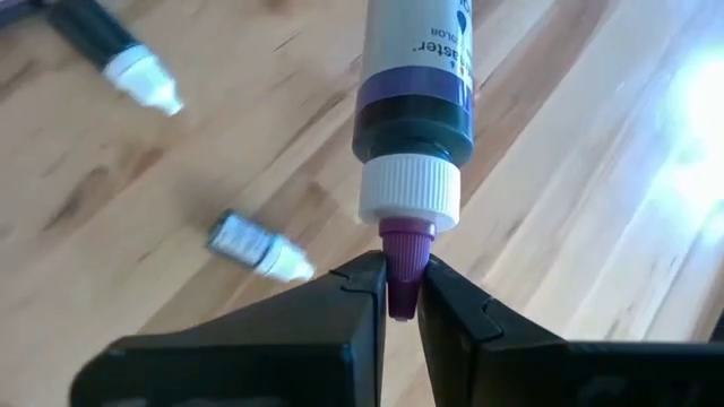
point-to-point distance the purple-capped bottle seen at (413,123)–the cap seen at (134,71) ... 0.11 m
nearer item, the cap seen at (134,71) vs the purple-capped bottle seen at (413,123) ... The purple-capped bottle
